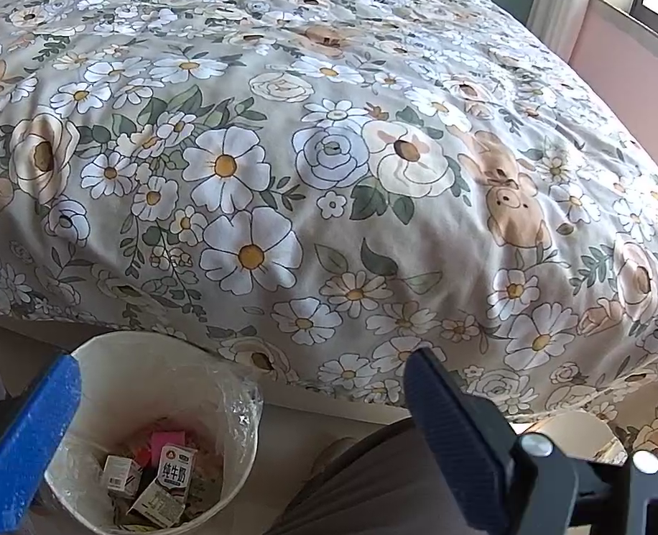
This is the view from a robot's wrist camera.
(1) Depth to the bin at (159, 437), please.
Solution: roughly 62.2cm
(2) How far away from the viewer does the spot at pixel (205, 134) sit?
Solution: roughly 34.9cm
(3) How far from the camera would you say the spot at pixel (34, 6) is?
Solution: roughly 57.5cm
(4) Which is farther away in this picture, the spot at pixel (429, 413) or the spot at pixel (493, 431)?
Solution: the spot at pixel (429, 413)
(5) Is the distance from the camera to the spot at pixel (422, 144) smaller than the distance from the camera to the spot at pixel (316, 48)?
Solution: yes
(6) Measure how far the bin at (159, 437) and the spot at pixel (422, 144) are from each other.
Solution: roughly 56.4cm
